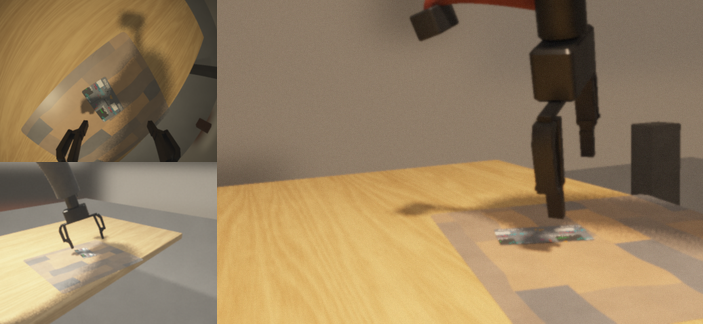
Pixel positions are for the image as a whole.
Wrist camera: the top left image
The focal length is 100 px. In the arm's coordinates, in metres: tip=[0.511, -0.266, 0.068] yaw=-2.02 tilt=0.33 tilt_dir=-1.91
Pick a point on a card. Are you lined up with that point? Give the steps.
Card: pixel (103, 99)
Going straight down, the gripper lands at: (110, 112)
Gap right in the picture ≈ -0.015 m
Gap up in the picture ≈ 0.032 m
Picture right, in the arm's axes = (cos(yaw), sin(yaw)) = (cos(-2.02), sin(-2.02)) = (-0.434, -0.901)
Picture up, in the arm's axes = (-sin(yaw), cos(yaw)) = (0.901, -0.434)
Move = gap right · picture right + gap up · picture up = -0.015 · (-0.434, -0.901) + 0.032 · (0.901, -0.434) = (0.035, 0.000) m
Target = tip + move = (0.511, -0.266) + (0.035, 0.000) = (0.546, -0.266) m
Distance to move = √(0.035² + 0.000²) = 0.035 m
Lined up (within 0.02 m)? 0.035 ≥ 0.02, so no
